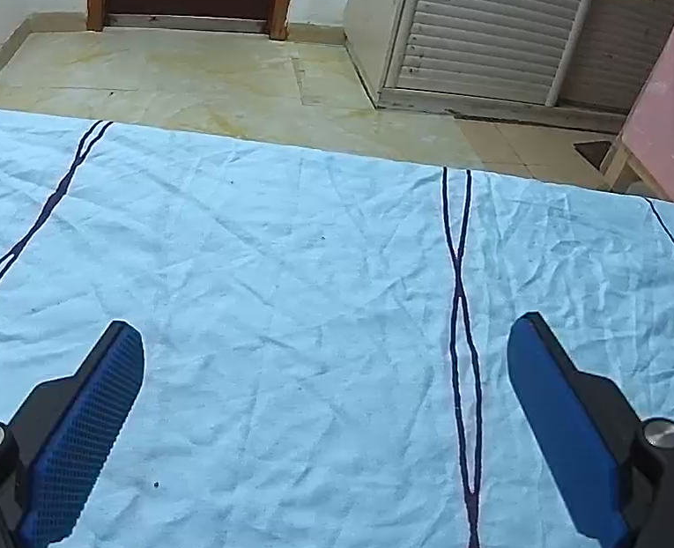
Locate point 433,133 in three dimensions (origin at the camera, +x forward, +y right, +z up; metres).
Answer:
(1.893, 0.351, 0.502)

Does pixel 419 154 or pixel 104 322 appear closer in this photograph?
pixel 104 322

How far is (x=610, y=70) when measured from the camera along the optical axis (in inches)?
80.09

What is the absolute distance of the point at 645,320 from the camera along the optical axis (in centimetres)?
25.9

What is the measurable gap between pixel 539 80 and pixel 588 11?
1.184ft

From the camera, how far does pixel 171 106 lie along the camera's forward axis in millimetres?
1713

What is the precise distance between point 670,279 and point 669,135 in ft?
4.580

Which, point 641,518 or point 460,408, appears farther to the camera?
point 460,408

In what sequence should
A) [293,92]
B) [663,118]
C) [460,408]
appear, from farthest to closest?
[293,92] → [663,118] → [460,408]

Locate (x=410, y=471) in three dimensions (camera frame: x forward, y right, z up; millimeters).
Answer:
(184, 26, -71)

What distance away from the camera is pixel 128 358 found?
10.6 centimetres

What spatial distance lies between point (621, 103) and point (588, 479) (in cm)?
258.8

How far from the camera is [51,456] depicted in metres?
0.072

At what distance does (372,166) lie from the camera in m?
0.310

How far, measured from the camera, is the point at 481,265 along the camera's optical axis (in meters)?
0.269

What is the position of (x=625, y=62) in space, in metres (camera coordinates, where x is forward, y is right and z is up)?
(2.015, 1.292, 0.884)

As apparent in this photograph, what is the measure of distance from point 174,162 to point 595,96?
2.329 metres

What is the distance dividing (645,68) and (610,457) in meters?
2.585

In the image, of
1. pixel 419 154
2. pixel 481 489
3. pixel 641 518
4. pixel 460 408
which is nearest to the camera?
pixel 641 518

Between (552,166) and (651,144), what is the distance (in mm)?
480

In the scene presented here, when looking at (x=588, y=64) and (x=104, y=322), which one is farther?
(x=588, y=64)

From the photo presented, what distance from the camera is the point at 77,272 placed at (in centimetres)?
21.5

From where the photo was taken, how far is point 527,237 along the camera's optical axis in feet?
0.953
